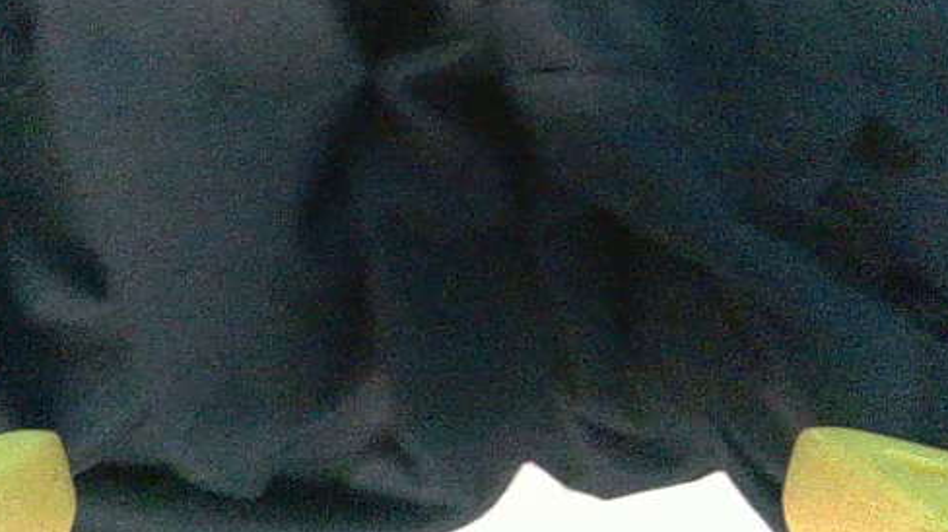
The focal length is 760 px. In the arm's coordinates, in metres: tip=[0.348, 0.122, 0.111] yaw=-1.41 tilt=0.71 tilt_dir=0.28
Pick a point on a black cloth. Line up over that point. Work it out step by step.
Black cloth: at (393, 111)
Going straight down, the gripper lands at: (455, 432)
Error right in the picture ≈ -0.010 m
Error up in the picture ≈ 0.062 m
Picture right, in the arm's axes = (cos(yaw), sin(yaw)) = (cos(-1.41), sin(-1.41)) = (0.160, -0.987)
Picture up, in the arm's axes = (-sin(yaw), cos(yaw)) = (0.987, 0.160)
Move = error right * picture right + error up * picture up = -0.010 * (0.160, -0.987) + 0.062 * (0.987, 0.160) = (0.060, 0.020) m
Target = tip + move = (0.348, 0.122) + (0.060, 0.020) = (0.408, 0.142) m
Distance to move = sqrt(0.060^2 + 0.020^2) = 0.063 m
Lined up already (within 0.02 m)? 0.063 >= 0.02, so no
